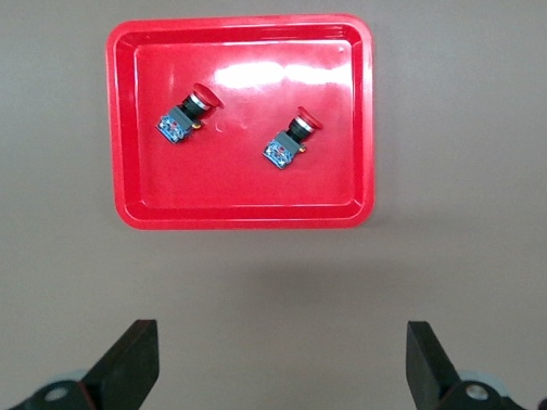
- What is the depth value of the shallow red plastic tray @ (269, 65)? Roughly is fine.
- About 54 cm.
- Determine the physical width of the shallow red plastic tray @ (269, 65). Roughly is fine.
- About 33 cm.
